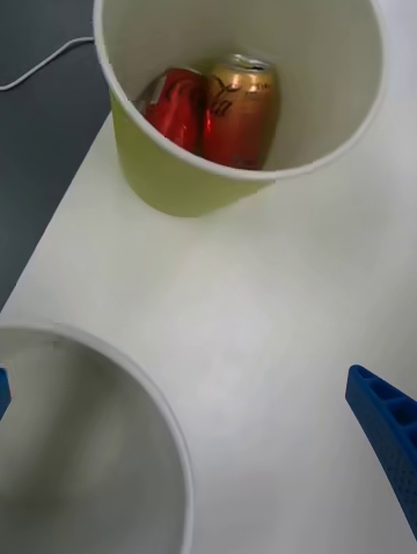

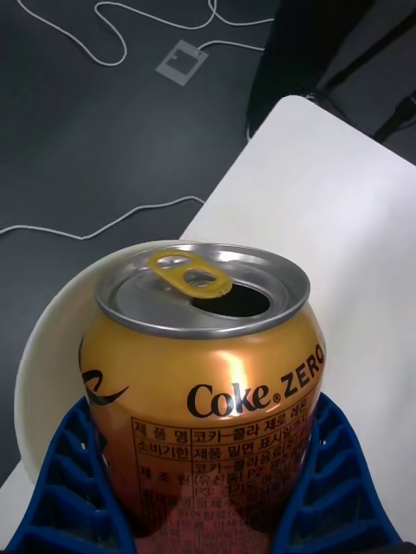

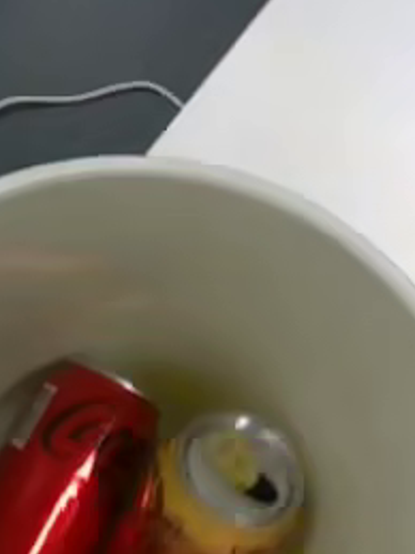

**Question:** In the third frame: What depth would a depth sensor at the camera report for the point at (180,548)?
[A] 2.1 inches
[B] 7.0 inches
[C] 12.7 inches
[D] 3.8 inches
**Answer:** C

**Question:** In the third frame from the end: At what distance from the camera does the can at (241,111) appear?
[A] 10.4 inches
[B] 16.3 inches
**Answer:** B

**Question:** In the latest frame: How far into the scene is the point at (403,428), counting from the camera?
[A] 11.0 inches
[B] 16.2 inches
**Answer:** A

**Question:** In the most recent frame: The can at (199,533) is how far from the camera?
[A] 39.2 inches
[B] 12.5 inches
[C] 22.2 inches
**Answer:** B

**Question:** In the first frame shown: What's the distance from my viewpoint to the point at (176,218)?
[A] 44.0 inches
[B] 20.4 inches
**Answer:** B

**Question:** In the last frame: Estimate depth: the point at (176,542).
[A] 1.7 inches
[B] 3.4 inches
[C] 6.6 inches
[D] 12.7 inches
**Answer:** D

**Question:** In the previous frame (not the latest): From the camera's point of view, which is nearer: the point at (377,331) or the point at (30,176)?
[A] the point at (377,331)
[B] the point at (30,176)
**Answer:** A

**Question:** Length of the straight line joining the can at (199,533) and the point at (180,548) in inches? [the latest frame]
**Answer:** 0.5 inches.

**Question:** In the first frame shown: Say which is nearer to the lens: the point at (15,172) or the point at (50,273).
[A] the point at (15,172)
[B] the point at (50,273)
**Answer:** B

